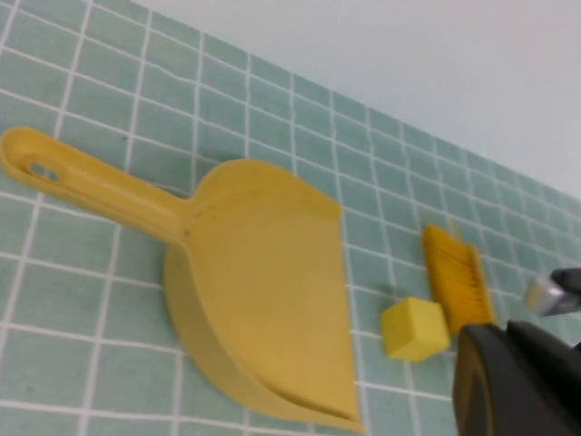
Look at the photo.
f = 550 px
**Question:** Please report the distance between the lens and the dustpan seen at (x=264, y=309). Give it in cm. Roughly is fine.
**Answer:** About 39 cm

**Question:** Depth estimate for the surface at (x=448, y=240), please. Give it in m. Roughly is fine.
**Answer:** About 0.55 m

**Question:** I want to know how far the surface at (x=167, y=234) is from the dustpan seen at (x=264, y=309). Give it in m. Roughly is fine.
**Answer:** About 0.10 m

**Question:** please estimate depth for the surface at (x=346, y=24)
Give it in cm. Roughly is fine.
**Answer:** About 52 cm

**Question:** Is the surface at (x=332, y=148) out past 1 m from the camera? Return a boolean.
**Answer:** False

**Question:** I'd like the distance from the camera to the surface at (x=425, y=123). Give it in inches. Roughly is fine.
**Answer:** About 25 in

